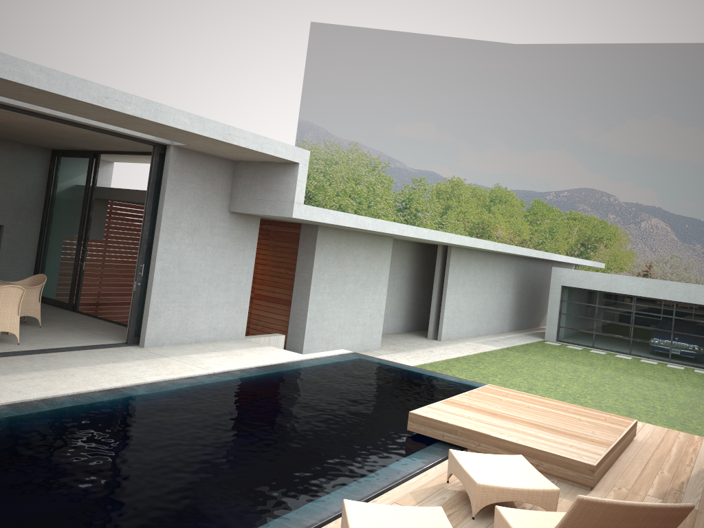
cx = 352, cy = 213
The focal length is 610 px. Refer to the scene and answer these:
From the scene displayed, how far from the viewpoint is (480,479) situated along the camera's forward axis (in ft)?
16.0

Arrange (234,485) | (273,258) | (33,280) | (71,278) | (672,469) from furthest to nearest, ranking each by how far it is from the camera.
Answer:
(273,258), (71,278), (33,280), (672,469), (234,485)

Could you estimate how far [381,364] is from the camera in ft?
35.1

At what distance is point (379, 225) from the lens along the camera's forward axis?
1244 cm

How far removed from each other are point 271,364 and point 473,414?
12.2 feet

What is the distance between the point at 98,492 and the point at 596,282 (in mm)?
20755

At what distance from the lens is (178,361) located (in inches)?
355

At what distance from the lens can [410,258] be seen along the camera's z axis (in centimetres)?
1996

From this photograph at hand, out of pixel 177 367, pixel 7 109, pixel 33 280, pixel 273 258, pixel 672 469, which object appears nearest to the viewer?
pixel 672 469

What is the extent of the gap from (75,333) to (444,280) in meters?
11.7

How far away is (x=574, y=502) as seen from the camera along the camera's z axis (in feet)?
11.0

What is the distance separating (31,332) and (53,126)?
327cm

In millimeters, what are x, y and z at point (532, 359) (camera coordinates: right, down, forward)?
(5250, 4254, 17674)

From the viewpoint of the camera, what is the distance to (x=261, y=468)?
5326 mm

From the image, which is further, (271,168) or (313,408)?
(271,168)

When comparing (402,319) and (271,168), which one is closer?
(271,168)

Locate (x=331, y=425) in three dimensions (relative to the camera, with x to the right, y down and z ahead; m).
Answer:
(-0.23, 2.38, 6.83)

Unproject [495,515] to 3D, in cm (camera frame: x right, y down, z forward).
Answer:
(103, 217, 436)

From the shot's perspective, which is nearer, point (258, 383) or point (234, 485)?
point (234, 485)

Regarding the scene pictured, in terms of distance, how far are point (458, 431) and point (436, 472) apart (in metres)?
0.87

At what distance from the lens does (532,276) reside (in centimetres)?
2613

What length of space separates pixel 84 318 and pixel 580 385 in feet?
36.4

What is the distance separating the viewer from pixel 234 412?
22.5 feet
